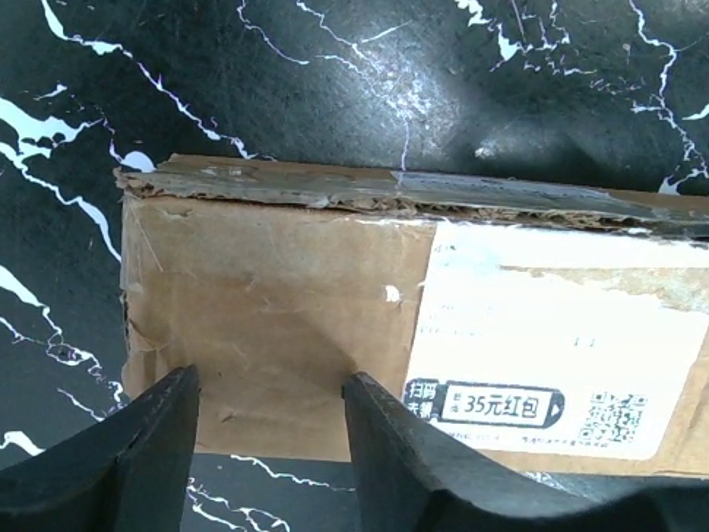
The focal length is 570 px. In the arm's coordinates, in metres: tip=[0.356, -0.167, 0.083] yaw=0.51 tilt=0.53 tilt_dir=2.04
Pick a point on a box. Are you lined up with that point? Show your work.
Box: pixel (551, 322)
Where the gripper would land: (268, 380)
Offset right in the image ≈ 0.072 m
Offset up in the image ≈ 0.017 m
Image right, in the arm's axes = (cos(yaw), sin(yaw)) = (cos(0.51), sin(0.51)) = (0.873, 0.488)
Image up, in the arm's axes = (-sin(yaw), cos(yaw)) = (-0.488, 0.873)
Move = offset right × image right + offset up × image up = 0.072 × (0.873, 0.488) + 0.017 × (-0.488, 0.873) = (0.055, 0.050) m
New position = tip + move = (0.356, -0.167) + (0.055, 0.050) = (0.411, -0.117) m
Distance to move = √(0.055² + 0.050²) = 0.074 m
Lined up (within 0.02 m)? 0.074 ≥ 0.02, so no
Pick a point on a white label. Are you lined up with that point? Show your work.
White label: pixel (531, 363)
Where the gripper would land: (268, 380)
Offset right in the image ≈ 0.069 m
Offset up in the image ≈ 0.006 m
Image right, in the arm's axes = (cos(yaw), sin(yaw)) = (cos(0.51), sin(0.51)) = (0.873, 0.488)
Image up, in the arm's axes = (-sin(yaw), cos(yaw)) = (-0.488, 0.873)
Move = offset right × image right + offset up × image up = 0.069 × (0.873, 0.488) + 0.006 × (-0.488, 0.873) = (0.057, 0.039) m
New position = tip + move = (0.356, -0.167) + (0.057, 0.039) = (0.413, -0.128) m
Distance to move = √(0.057² + 0.039²) = 0.069 m
Lined up (within 0.02 m)? 0.069 ≥ 0.02, so no
